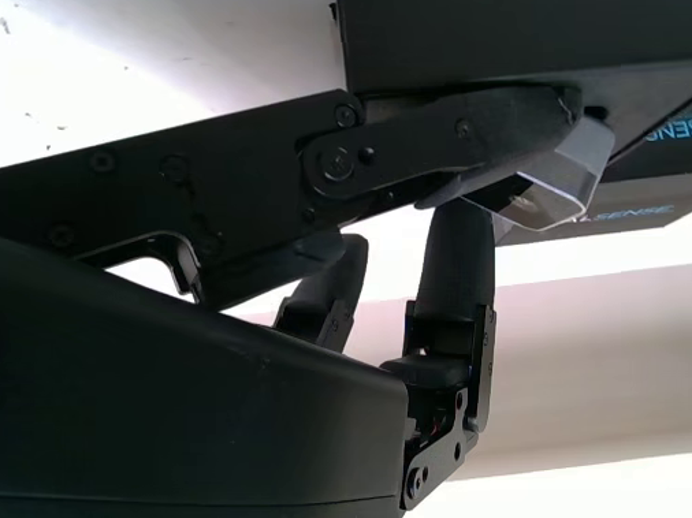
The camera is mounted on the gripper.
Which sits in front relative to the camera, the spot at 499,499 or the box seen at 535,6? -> box seen at 535,6
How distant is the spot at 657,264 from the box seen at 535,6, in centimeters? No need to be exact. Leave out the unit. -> 69
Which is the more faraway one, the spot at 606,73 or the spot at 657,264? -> spot at 657,264
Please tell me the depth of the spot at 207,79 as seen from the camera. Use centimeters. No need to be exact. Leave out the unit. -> 17
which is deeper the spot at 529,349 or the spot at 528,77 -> spot at 529,349
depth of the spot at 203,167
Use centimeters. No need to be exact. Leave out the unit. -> 8
